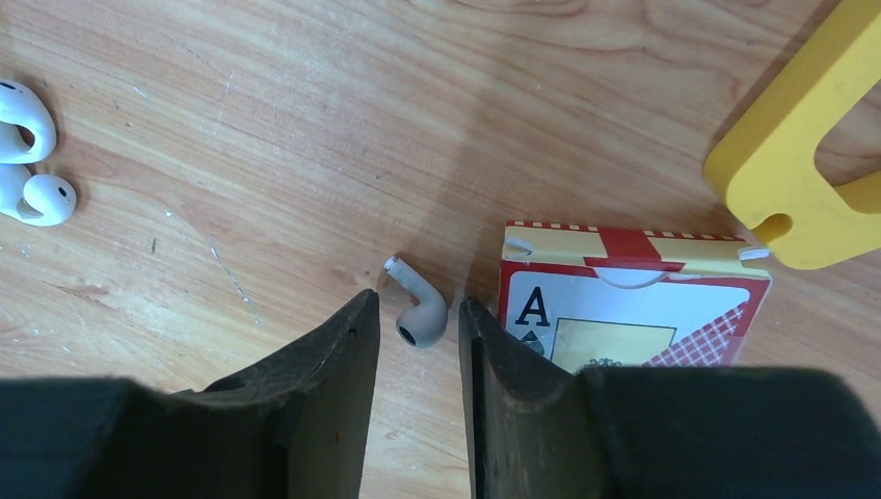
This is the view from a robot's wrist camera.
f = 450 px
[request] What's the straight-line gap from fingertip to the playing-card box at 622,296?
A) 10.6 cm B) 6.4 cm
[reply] B)
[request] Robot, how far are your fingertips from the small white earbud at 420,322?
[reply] 0.7 cm.
